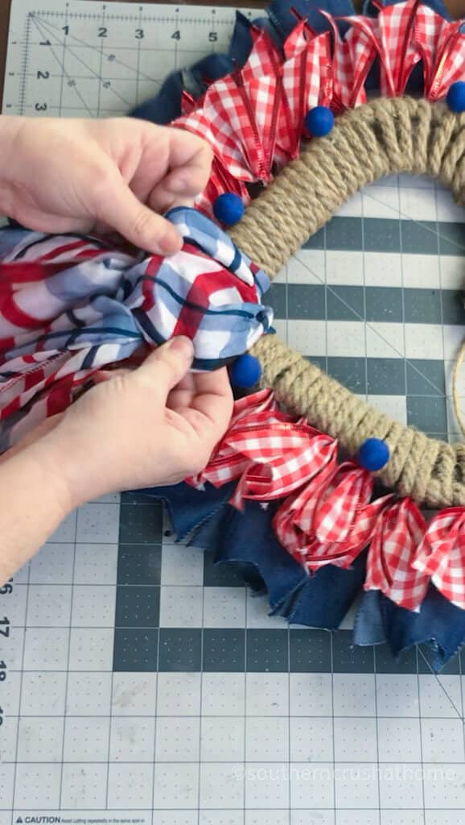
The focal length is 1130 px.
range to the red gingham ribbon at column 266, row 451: 607 mm.
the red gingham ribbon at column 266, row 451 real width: 57 mm.
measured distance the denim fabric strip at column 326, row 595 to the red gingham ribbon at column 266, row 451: 93 mm.
